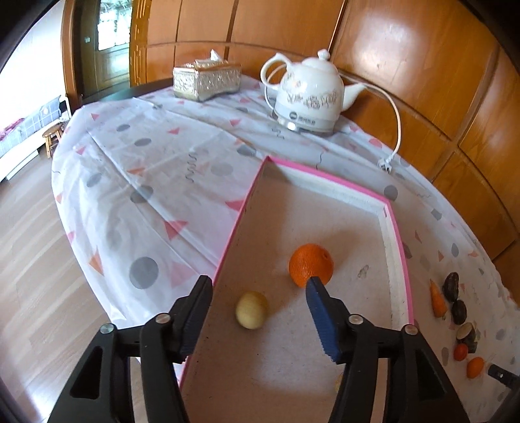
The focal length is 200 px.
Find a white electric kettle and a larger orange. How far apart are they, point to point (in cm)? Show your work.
White electric kettle: pixel (309, 94), depth ~ 32.3 cm
Larger orange: pixel (311, 267), depth ~ 15.1 cm
Offset in the image plane ~ 29.7 cm
Depth offset = 32.3 - 15.1 = 17.2 cm
Distance = sqrt(offset in the image plane**2 + depth offset**2) = sqrt(29.7**2 + 17.2**2) = 34.3 cm
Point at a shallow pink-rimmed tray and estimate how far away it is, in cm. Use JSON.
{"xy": [362, 244], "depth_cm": 22.0}
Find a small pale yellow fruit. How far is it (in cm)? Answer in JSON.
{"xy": [252, 310], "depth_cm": 13.3}
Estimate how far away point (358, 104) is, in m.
0.397
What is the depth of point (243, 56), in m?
0.496
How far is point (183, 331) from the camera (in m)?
0.065
